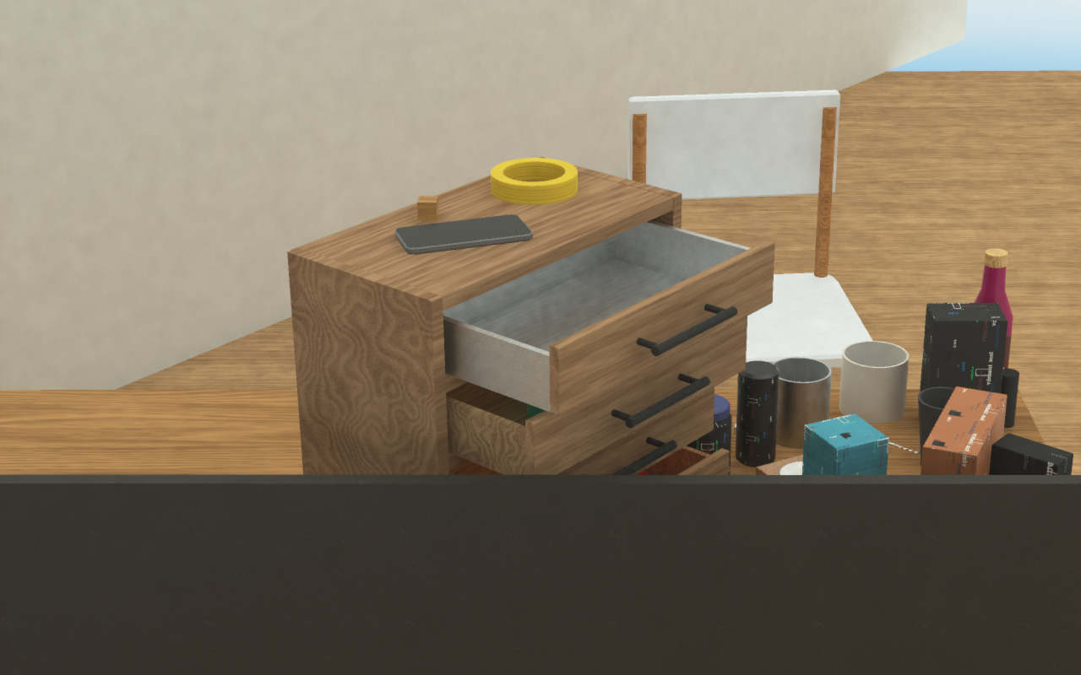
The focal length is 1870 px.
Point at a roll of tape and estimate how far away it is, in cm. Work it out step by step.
Pixel: (534, 191)
Endpoints: (491, 181), (577, 181)
Size in pixels = 577 - 491 = 86 px
Physical size: about 10.3 cm
Depth = focal length * physical size / size in pixels = 1870 * 10.3 / 86 = 224.0 cm
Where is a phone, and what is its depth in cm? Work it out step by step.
Pixel: (463, 234)
Endpoints: (398, 242), (527, 226)
Size in pixels = sqrt((527 - 398)^2 + (242 - 226)^2) = 130 px
Physical size: about 14.9 cm
Depth = focal length * physical size / size in pixels = 1870 * 14.9 / 130 = 214.3 cm
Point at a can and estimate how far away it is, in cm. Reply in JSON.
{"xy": [757, 413], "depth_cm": 242.5}
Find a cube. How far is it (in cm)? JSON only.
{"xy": [427, 207], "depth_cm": 217.5}
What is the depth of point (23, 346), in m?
4.231
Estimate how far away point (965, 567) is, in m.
1.978
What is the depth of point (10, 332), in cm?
419.4
